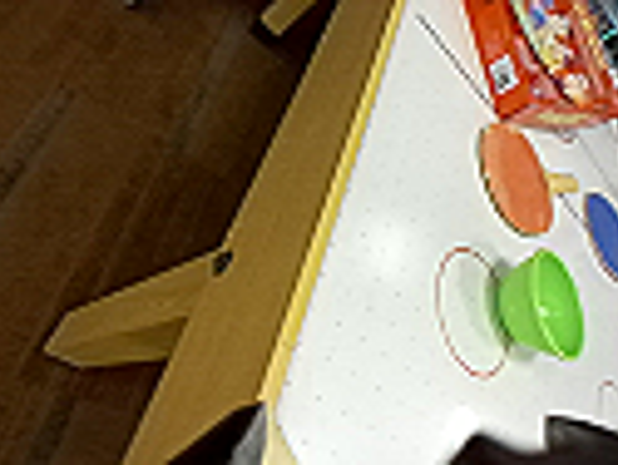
Of the surface at column 304, row 314 and the surface at column 595, row 373, the shallower in depth is the surface at column 304, row 314.
The surface at column 610, row 210 lies at roughly 77 cm from the camera.
Looking at the surface at column 17, row 393 and the surface at column 407, row 373, the camera sits closer to the surface at column 407, row 373.
